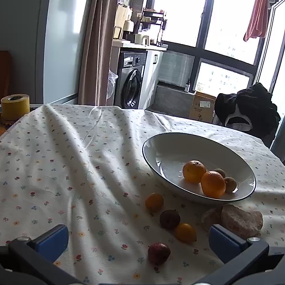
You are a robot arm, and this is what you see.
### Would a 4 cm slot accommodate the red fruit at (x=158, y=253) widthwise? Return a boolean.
true

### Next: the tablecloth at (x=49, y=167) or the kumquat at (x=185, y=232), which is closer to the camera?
kumquat

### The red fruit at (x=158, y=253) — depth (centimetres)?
21.5

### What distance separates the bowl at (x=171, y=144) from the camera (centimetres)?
41.1

